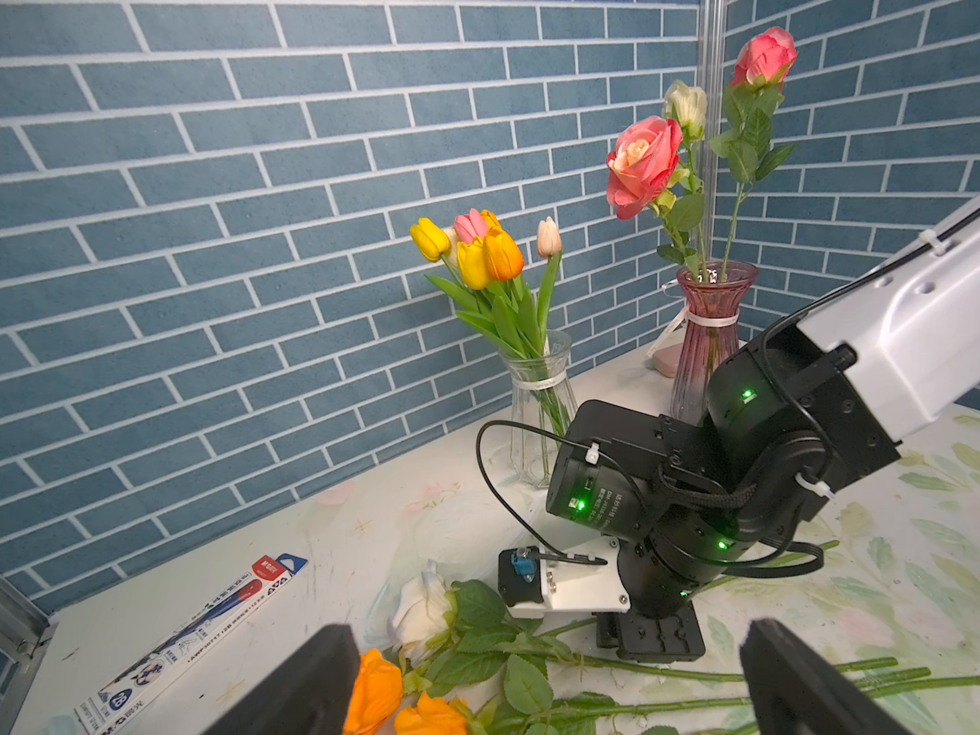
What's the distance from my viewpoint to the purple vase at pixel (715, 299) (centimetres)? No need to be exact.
It's roughly 52 cm from the lens.

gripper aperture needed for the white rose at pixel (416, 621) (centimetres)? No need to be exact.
Somewhere near 5 cm.

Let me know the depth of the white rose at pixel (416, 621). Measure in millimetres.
That's 345 mm.

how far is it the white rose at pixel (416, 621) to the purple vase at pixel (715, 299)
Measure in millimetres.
They're about 464 mm apart.

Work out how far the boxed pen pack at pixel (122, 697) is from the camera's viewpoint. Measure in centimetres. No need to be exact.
Approximately 38 cm.

